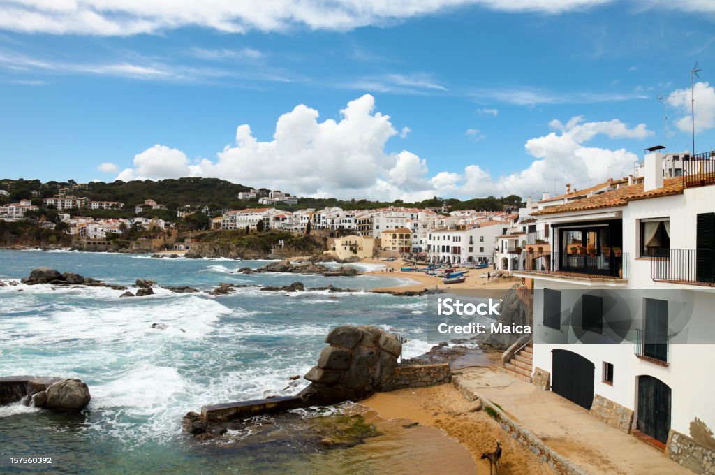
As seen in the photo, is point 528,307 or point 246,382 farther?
point 528,307

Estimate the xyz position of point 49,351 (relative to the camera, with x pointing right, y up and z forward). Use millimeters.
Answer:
(-15481, -5698, 21750)

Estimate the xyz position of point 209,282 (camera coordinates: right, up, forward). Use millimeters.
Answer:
(-21683, -6613, 63594)

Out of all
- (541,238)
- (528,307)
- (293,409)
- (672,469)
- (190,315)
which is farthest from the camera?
(541,238)

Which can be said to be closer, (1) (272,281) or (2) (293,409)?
(2) (293,409)

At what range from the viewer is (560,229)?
14938 mm

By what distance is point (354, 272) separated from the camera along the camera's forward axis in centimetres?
7519

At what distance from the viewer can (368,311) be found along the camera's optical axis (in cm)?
3844

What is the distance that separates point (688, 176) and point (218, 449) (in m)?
14.0

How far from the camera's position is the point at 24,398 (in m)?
14.9

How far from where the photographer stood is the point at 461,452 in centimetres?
1174

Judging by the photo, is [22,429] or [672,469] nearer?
[672,469]

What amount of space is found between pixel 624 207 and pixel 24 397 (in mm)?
20028

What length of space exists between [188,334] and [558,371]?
2041cm

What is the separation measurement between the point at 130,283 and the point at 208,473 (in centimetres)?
5402

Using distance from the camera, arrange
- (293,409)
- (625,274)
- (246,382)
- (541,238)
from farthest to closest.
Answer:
(541,238) → (246,382) → (293,409) → (625,274)

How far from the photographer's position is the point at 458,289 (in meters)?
51.2

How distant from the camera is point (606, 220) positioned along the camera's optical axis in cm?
1277

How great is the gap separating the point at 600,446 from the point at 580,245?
23.8 feet

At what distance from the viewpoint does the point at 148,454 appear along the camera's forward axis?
11.9 m

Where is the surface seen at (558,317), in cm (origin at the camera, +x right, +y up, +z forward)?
(658, -262, 1420)

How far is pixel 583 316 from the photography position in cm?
1328

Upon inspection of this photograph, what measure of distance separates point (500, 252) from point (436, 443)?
1939 inches
